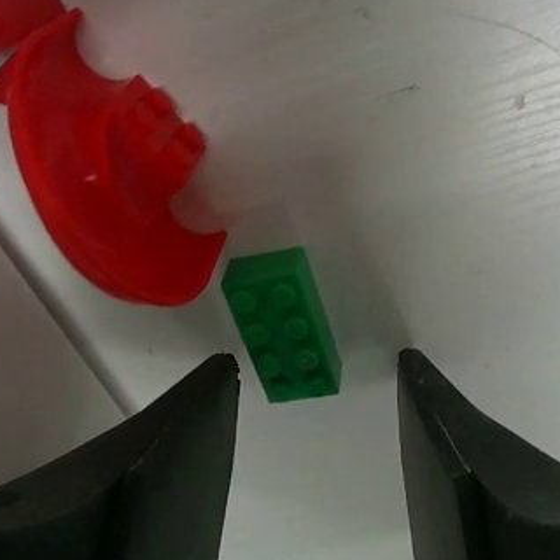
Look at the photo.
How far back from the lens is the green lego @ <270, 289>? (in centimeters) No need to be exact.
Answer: 13cm
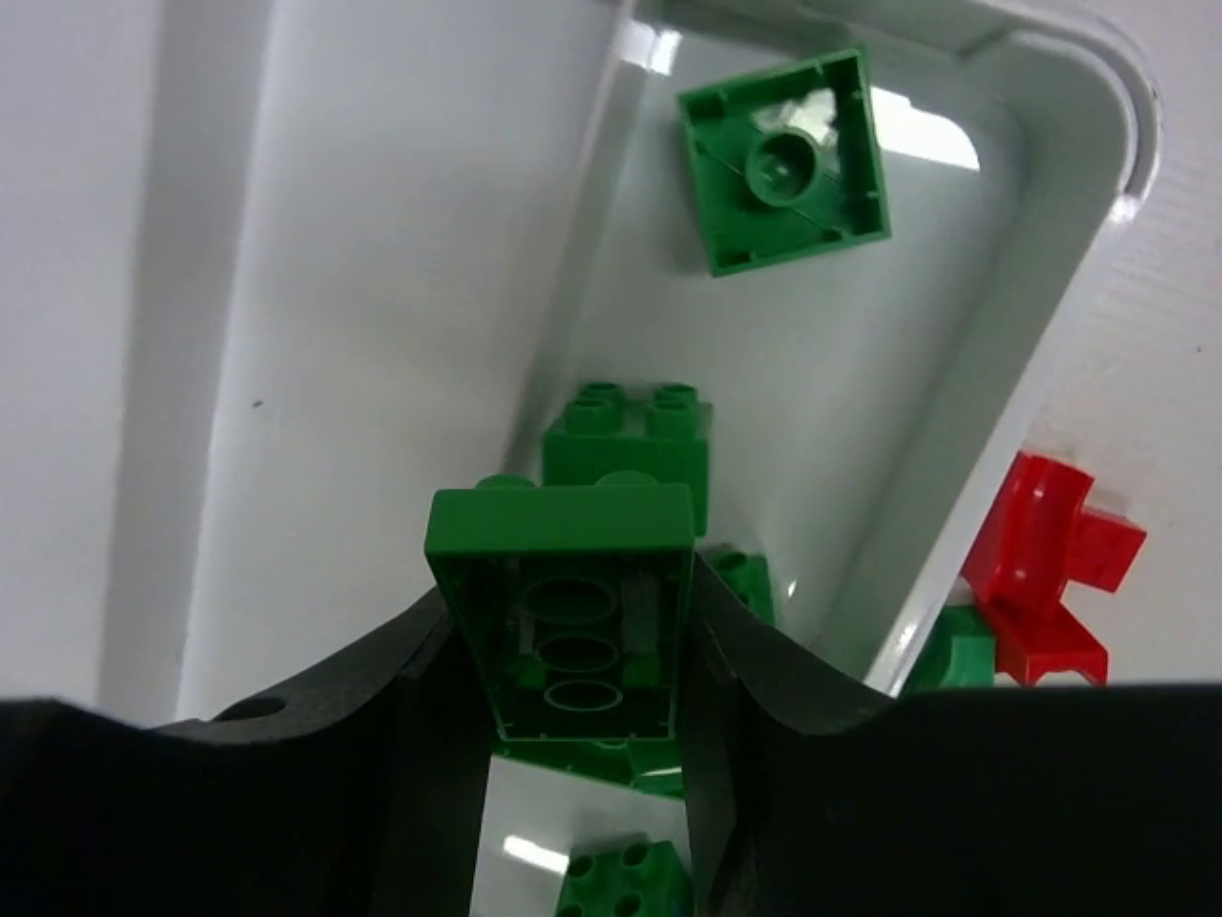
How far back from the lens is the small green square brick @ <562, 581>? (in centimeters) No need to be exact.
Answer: 10cm
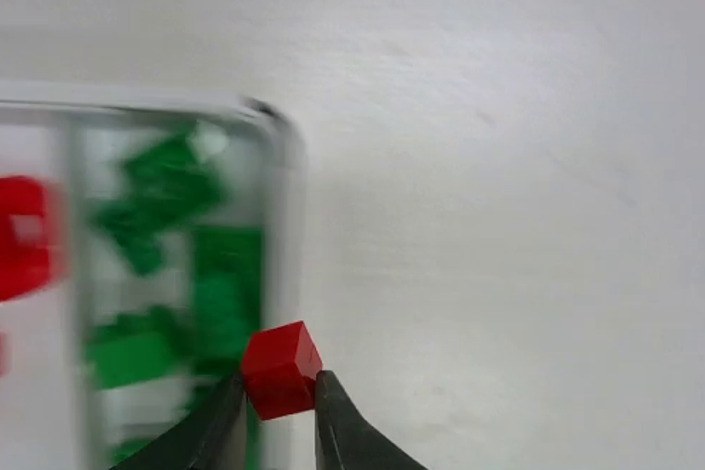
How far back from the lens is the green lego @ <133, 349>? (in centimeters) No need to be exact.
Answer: 21cm
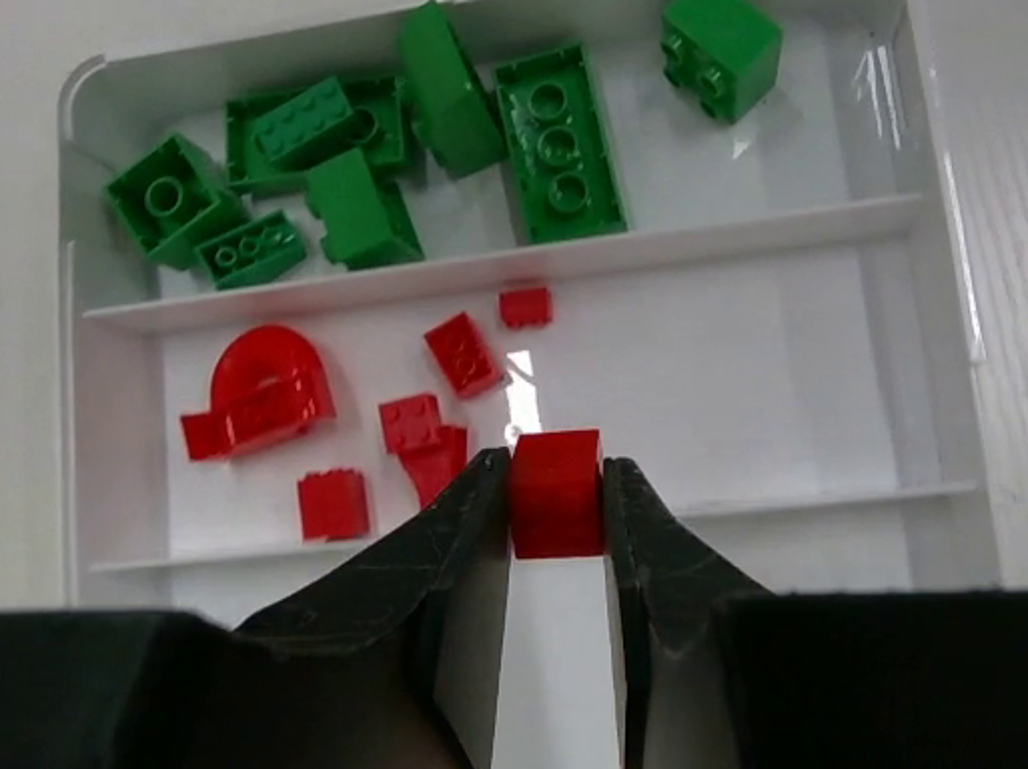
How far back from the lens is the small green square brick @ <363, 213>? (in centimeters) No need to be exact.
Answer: 24cm
